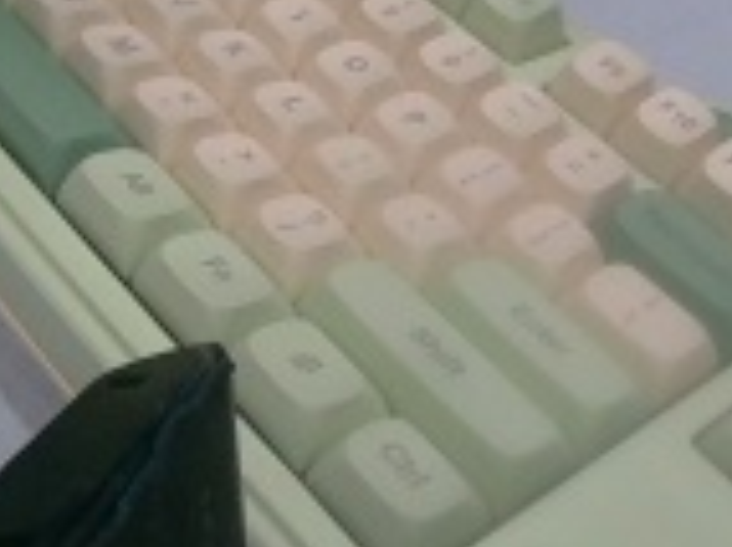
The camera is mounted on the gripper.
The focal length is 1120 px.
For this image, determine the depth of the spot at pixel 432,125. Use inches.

8.7 inches

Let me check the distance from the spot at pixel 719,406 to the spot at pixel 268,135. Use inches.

3.8 inches

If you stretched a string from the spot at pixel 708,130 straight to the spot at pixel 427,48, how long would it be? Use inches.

2.4 inches

